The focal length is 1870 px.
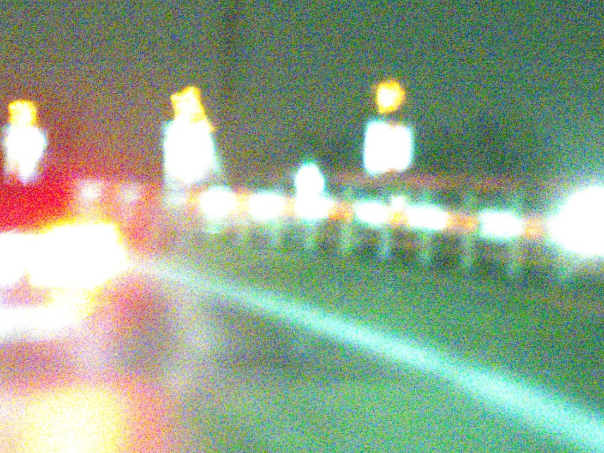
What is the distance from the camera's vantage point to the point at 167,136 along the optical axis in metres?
32.4

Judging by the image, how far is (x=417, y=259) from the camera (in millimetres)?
25098

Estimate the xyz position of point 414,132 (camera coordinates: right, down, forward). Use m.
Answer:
(1.51, -1.25, 25.04)

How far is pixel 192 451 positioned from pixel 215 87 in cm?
2360

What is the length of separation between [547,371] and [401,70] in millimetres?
12914

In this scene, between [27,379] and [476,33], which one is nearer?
[27,379]

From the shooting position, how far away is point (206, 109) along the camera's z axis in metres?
32.4

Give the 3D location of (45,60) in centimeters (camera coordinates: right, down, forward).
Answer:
(-544, -350, 3937)

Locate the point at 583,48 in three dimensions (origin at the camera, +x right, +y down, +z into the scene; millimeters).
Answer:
(2640, -1658, 17596)

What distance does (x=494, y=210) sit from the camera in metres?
21.5

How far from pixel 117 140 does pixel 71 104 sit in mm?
1247

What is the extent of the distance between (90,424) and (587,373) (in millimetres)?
3905

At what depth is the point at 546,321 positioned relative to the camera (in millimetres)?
15728

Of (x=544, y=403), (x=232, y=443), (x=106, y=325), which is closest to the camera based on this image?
(x=232, y=443)

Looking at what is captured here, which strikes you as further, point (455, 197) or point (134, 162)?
point (134, 162)

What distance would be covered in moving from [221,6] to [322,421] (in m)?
22.7

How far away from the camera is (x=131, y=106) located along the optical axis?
32251 mm

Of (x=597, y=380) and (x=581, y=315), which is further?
(x=581, y=315)

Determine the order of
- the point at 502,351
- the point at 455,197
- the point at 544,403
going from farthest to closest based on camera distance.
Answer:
the point at 455,197
the point at 502,351
the point at 544,403

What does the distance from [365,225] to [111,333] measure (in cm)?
1353

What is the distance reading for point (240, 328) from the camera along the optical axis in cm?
3257

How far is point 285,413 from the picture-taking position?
35.2 feet

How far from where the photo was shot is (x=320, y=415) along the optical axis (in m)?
10.4
